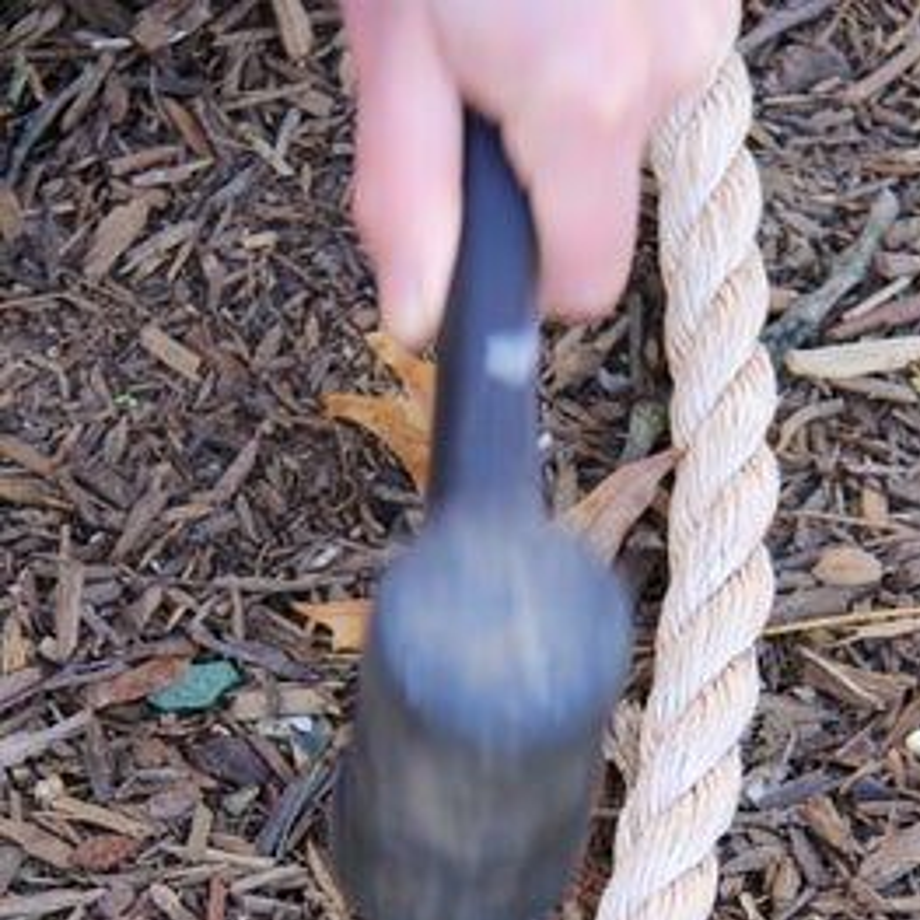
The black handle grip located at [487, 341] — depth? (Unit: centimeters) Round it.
111
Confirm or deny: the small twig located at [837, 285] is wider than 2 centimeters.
Nope.
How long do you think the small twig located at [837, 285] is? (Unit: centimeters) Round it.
7
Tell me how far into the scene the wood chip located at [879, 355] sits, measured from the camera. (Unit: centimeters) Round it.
159
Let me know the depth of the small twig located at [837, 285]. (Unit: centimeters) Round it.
161
